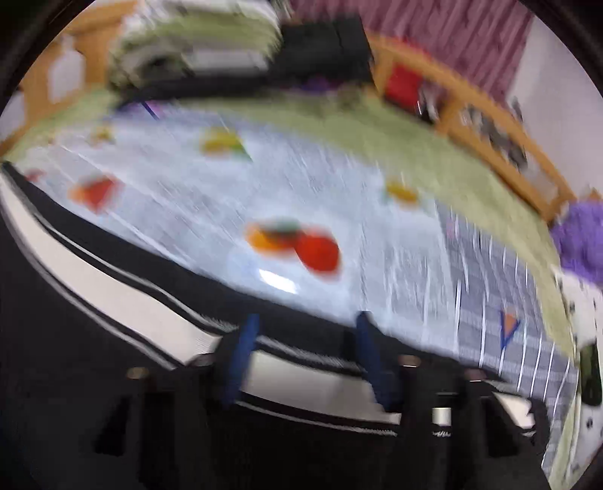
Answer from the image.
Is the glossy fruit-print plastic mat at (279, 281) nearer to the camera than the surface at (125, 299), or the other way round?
surface at (125, 299)
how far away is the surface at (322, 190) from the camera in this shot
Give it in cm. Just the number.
25
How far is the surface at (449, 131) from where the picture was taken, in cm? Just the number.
62
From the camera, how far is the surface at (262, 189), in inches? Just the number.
9
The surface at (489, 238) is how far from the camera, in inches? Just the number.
13
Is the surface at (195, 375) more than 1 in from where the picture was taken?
yes
